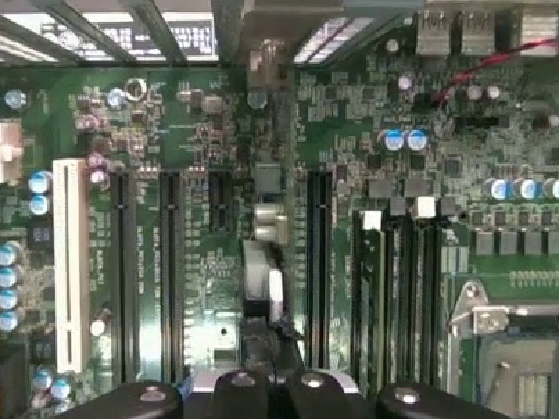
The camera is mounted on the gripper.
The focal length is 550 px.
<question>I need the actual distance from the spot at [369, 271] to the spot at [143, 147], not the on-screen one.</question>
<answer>Somewhere around 4.3 inches.</answer>
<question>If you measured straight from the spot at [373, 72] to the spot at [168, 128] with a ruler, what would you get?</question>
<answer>About 3.5 inches apart.</answer>
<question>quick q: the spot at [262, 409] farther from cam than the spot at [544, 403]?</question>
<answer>no</answer>
